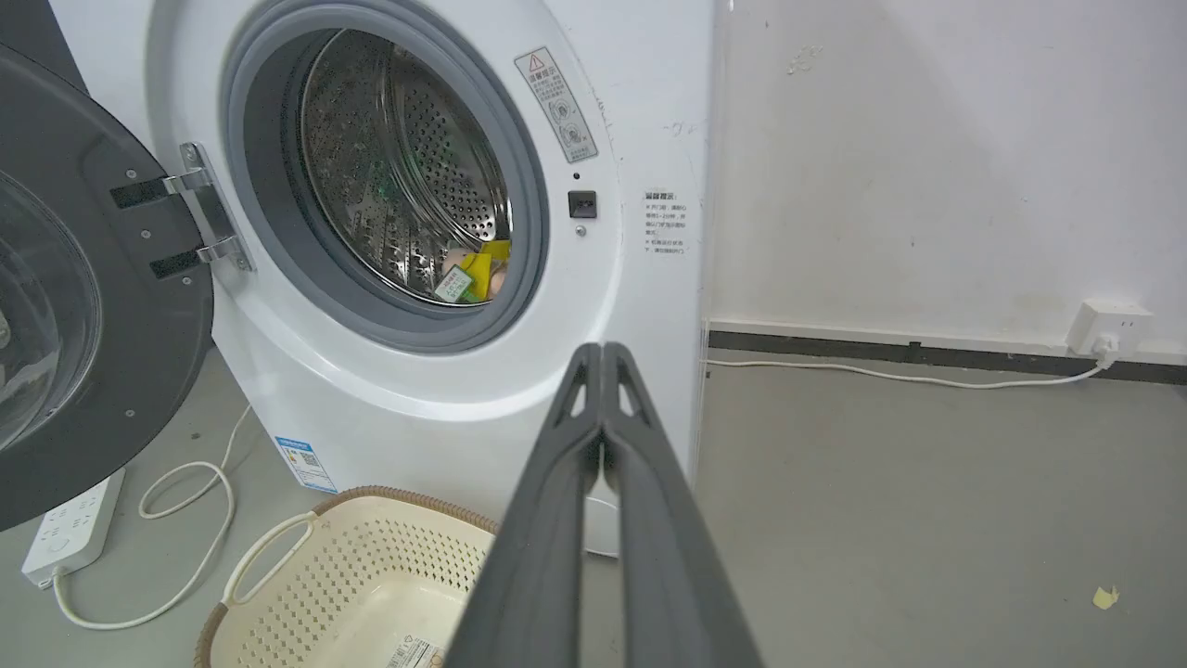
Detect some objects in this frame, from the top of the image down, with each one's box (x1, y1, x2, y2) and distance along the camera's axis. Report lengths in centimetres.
white washing machine: [50, 0, 714, 518]; 40.1 cm
beige plastic laundry basket: [194, 487, 497, 668]; 58.8 cm

